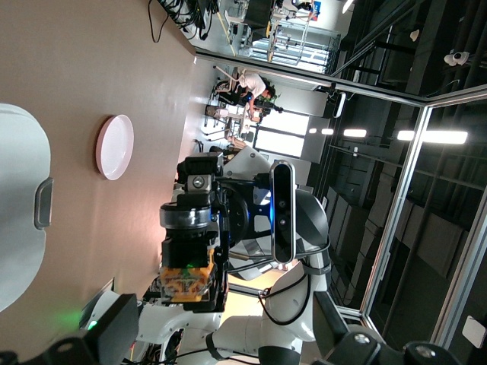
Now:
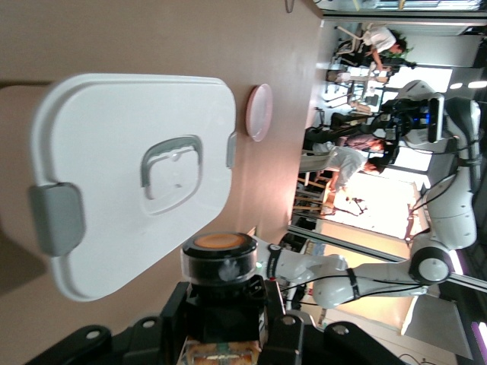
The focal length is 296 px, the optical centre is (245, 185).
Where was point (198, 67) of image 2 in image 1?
[11, 85]
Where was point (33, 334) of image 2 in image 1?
out of view
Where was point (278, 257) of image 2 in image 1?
[140, 315]
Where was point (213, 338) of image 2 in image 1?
moved
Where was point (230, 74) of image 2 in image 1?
[70, 99]
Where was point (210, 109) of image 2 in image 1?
out of view
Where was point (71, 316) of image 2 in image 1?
out of view
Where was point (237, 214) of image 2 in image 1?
[83, 268]
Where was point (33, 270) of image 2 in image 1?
out of view
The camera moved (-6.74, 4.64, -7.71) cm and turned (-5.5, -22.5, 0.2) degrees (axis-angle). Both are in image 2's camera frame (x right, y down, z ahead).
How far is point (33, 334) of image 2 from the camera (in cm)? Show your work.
Same point in image 1: out of view, so can't triangulate
Depth ≈ 41.6 cm
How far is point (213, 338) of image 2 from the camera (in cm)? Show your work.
Same point in image 1: it moved, so can't triangulate
Depth ≈ 13.3 cm
